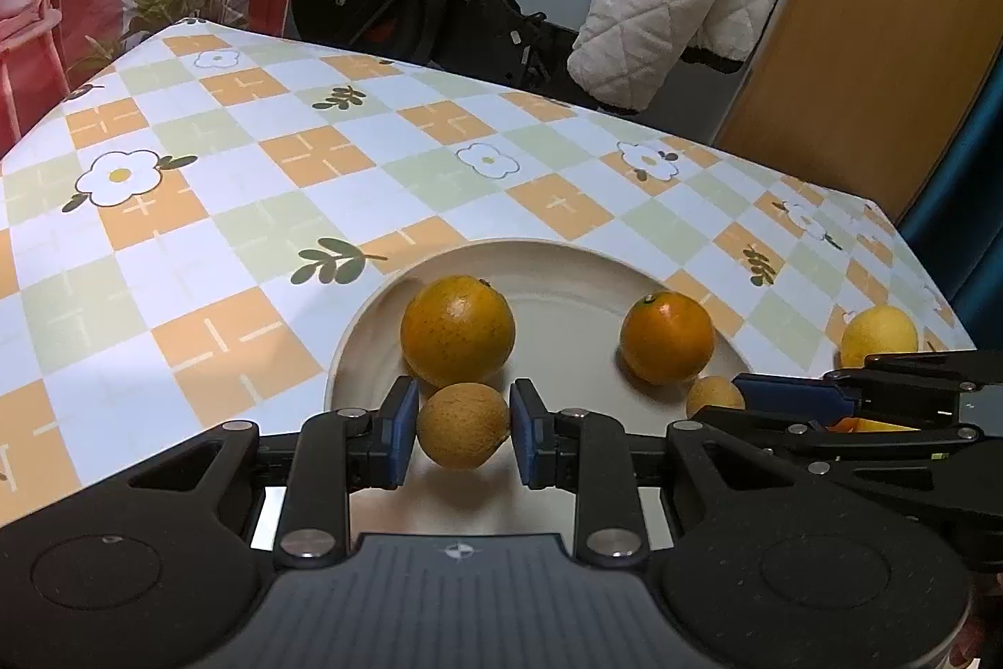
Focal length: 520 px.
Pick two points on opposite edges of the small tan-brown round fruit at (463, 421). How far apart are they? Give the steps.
True span ~ 2.5 cm
Endpoints: (463, 383), (463, 470)
Apparent span = 470 - 383 = 87 px
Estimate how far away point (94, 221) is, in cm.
22.6
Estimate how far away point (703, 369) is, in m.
0.237
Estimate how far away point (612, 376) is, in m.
0.231
